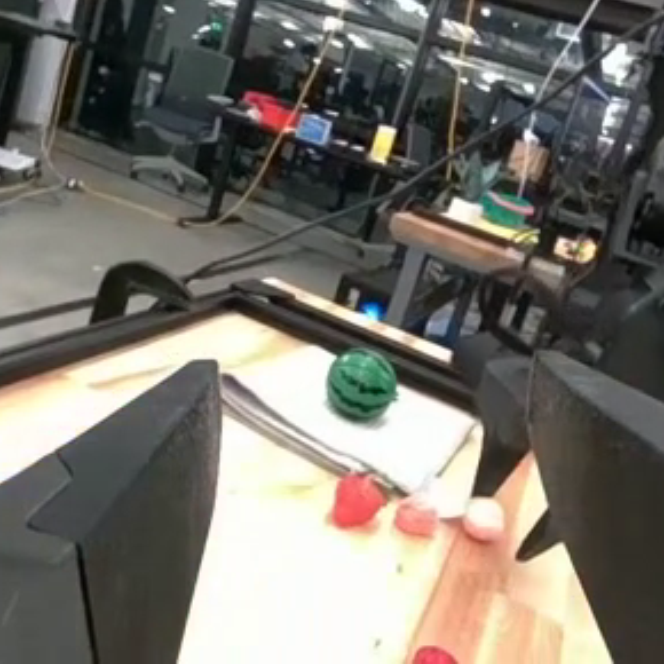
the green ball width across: 5.6 cm.
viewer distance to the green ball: 62.7 cm.
